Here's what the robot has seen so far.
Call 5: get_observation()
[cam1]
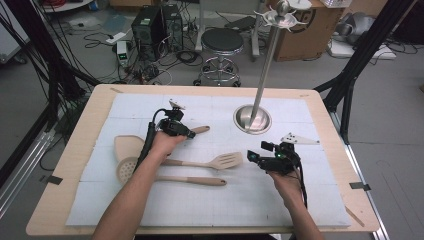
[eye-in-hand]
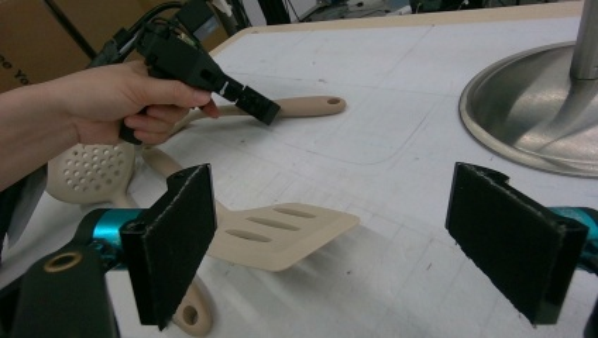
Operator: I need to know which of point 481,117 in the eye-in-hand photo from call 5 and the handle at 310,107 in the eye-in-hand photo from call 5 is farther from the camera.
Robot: The handle at 310,107 in the eye-in-hand photo from call 5.
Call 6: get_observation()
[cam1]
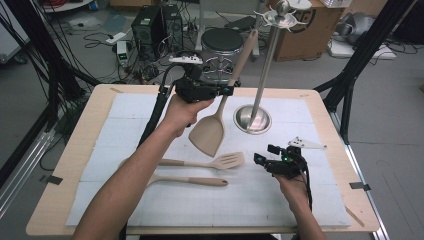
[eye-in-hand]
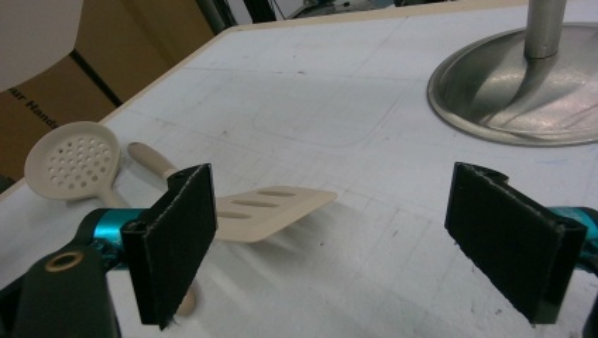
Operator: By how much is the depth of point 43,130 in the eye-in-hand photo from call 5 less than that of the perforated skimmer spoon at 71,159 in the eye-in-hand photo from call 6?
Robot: 11.3 cm.
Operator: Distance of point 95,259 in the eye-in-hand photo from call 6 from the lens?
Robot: Approx. 5.8 cm.
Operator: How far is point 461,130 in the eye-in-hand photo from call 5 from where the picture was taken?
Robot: Approx. 22.5 cm.
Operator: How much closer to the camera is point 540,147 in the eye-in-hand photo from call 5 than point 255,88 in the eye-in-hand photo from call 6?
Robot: 20.2 cm.
